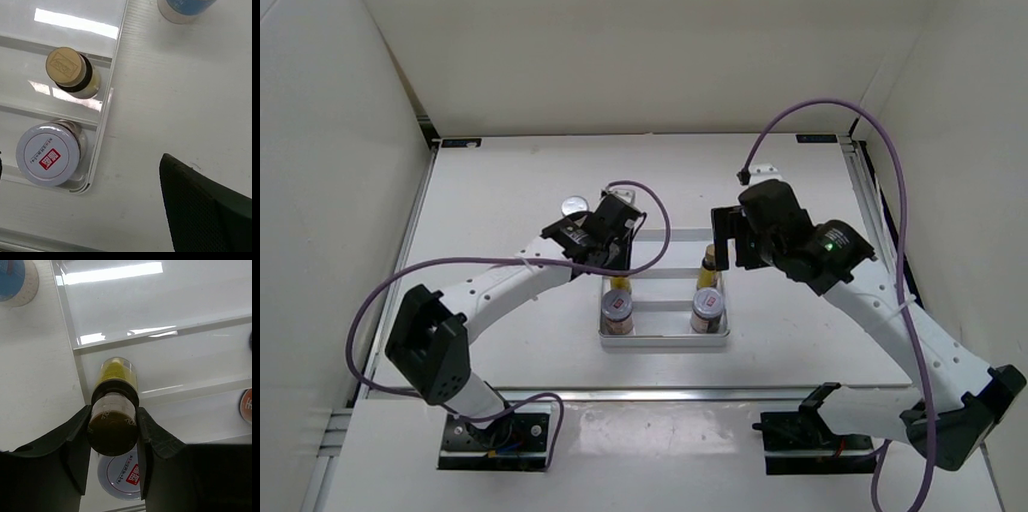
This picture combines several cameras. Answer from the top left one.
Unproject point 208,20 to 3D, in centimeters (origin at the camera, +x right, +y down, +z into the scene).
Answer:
(10.2, -13.2, 37.6)

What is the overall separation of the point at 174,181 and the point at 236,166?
297 millimetres

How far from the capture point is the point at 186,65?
1.243 ft

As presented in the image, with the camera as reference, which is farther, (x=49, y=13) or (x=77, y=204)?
(x=77, y=204)

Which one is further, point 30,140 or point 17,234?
point 17,234

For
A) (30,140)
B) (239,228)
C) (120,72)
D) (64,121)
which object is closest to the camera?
(239,228)

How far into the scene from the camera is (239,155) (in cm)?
39.4

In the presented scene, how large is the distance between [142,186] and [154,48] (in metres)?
0.18

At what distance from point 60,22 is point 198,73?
0.608ft

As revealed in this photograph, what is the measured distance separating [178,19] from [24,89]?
0.21 meters

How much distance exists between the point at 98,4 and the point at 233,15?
0.17 meters

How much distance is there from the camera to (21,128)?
0.37 meters

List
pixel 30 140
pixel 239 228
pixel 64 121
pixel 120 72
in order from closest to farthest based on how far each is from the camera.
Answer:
pixel 239 228
pixel 30 140
pixel 64 121
pixel 120 72

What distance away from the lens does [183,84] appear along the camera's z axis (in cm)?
38.1

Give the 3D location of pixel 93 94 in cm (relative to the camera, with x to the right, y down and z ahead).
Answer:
(-3.8, -3.7, 33.5)

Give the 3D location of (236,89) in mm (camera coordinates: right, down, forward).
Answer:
(139, -46, 386)

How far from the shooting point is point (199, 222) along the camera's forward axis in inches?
3.83

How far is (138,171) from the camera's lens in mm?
388

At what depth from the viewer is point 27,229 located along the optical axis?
1.262 feet

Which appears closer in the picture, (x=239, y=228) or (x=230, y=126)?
(x=239, y=228)

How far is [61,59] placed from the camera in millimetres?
213

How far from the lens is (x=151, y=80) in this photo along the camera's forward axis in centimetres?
37.8
